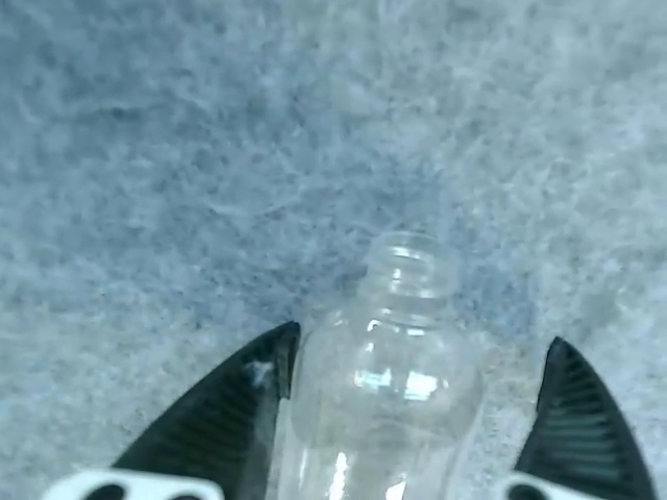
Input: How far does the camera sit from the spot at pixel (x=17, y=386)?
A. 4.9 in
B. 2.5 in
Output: A. 4.9 in
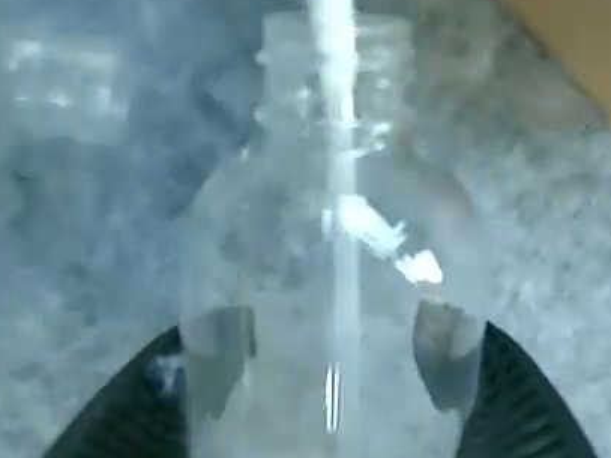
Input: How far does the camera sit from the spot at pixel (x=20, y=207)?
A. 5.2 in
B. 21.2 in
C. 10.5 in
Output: A. 5.2 in
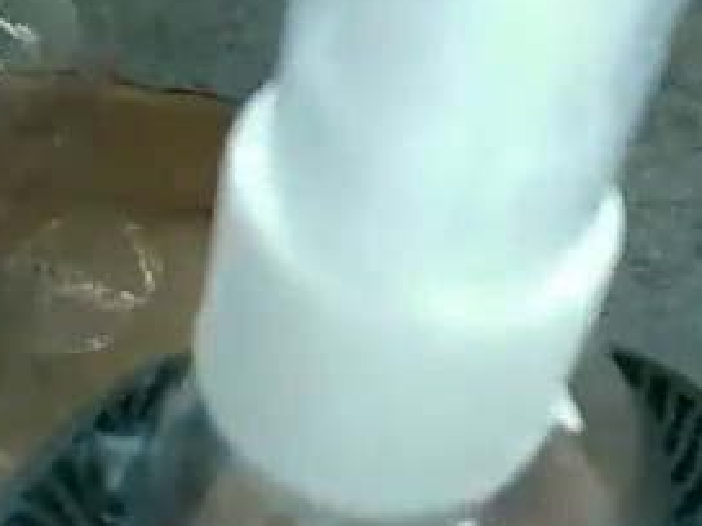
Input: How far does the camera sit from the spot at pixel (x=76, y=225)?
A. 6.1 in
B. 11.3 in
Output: B. 11.3 in
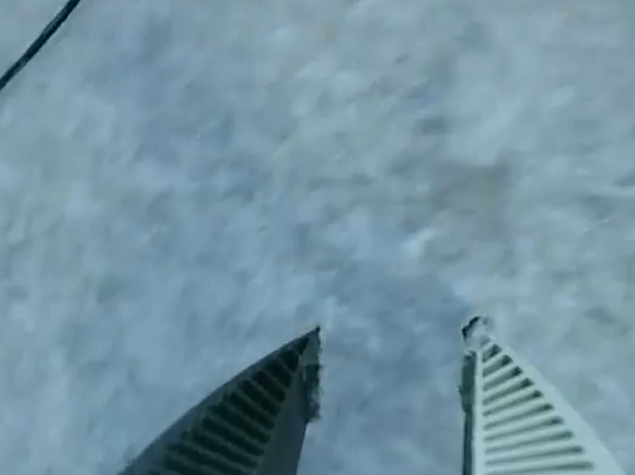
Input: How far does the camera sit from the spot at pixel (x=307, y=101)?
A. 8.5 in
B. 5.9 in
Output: B. 5.9 in
